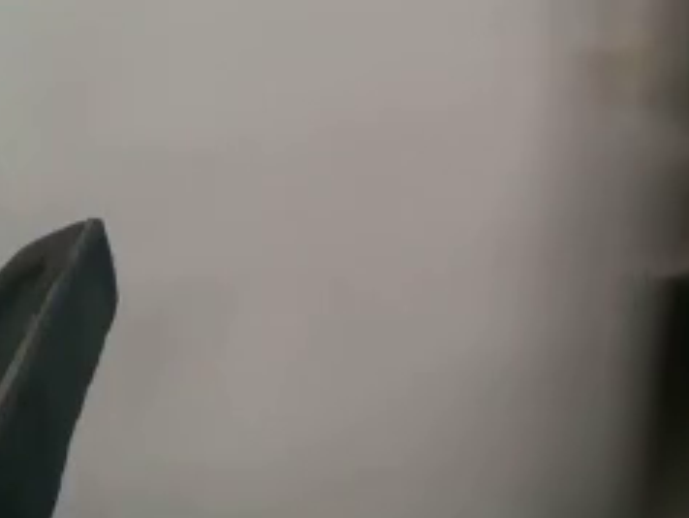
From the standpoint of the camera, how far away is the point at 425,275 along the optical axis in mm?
553

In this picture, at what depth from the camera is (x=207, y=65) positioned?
0.45 meters

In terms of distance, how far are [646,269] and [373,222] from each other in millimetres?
198

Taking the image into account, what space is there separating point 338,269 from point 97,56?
6.92 inches

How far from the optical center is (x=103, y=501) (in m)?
0.58

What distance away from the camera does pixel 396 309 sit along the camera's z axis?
0.56 metres

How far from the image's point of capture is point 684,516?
769 millimetres

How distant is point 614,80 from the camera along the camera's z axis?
0.52 meters

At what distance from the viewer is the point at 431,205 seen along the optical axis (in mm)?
530

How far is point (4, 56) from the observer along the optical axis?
42.2 cm

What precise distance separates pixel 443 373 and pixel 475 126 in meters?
0.17

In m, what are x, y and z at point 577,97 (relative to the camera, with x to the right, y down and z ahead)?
(0.129, -0.089, 0.519)

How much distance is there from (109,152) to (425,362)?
0.782ft

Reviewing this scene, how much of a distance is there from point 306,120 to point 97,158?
103 millimetres

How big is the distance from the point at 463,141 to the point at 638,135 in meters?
0.11

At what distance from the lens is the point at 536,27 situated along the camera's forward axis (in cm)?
48.8

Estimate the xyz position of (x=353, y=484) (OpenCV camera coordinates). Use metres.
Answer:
(0.007, 0.151, 0.630)

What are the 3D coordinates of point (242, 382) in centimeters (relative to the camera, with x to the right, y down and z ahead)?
(-5.9, 7.3, 55.8)
